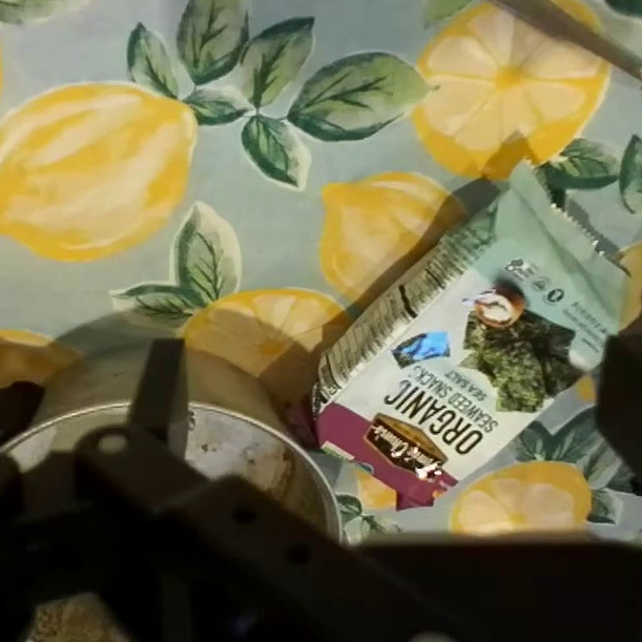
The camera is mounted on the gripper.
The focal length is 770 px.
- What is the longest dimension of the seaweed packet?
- 136 mm
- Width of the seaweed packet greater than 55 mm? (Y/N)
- Y
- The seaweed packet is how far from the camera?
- 308 mm
